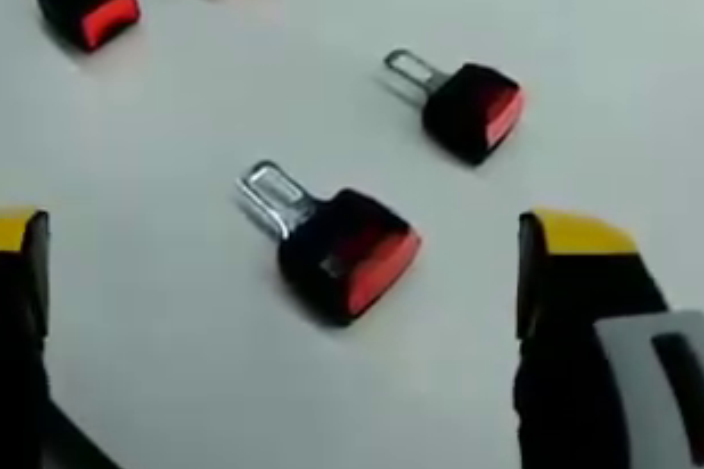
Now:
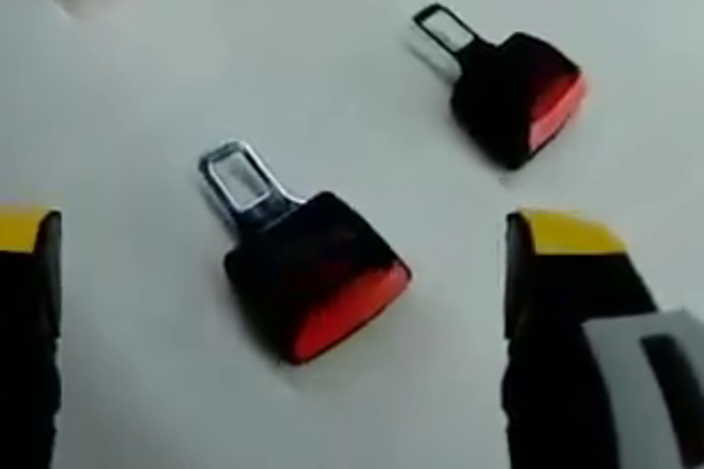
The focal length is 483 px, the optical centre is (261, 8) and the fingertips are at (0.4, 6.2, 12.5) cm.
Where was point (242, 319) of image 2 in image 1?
[292, 294]
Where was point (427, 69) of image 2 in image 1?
[398, 99]
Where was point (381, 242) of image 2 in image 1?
[395, 215]
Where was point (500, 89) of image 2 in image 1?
[459, 105]
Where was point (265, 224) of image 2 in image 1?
[302, 218]
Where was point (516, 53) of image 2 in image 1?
[467, 79]
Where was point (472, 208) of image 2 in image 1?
[450, 194]
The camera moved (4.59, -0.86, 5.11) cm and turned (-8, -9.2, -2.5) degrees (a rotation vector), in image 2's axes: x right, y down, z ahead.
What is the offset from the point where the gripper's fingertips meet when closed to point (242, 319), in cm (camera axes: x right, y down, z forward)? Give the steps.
Same point in image 1: (292, 294)
Lens distortion: noticeable, but triangulation still works here
With the camera's turn undone = (292, 294) rotated by (8, 9.2, 2.5) degrees = (356, 217)
Shift in x = 356 - 242 = 114 px
Pixels from centre = 356 - 261 = 95 px
Depth = (focal length × move right - pixels from centre × move ahead) / shift = (483 × 4.59 - 95 × 5.11) / 114 = (2216.97 - 485.45) / 114 = 1731.52 / 114 = 15.2 cm
Right of the camera ≈ -0.7 cm
Down from the camera ≈ 11.6 cm
From the fingertips = (right, down, depth) - fingertips = (-0.7, 11.6, 15.2) - (0.4, 6.2, 12.5) = (-1.1, 5.4, 2.7) cm
Between the fingers? no
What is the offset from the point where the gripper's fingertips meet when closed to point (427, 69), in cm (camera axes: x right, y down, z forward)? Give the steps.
Same point in image 1: (398, 99)
Lens distortion: small
With the camera's turn undone = (398, 99) rotated by (8, 9.2, 2.5) degrees = (480, 42)
Shift in x = 480 - 427 = 53 px
Pixels from centre = 480 - 261 = 219 px
Depth = (focal length × move right - pixels from centre × move ahead) / shift = (483 × 4.59 - 219 × 5.11) / 53 = (2216.97 - 1119.09) / 53 = 1097.88 / 53 = 20.7 cm
Right of the camera ≈ 7.5 cm
Down from the camera ≈ 2.8 cm
From the fingertips = (right, down, depth) - fingertips = (7.5, 2.8, 20.7) - (0.4, 6.2, 12.5) = (7.1, -3.4, 8.2) cm
Between the fingers? no
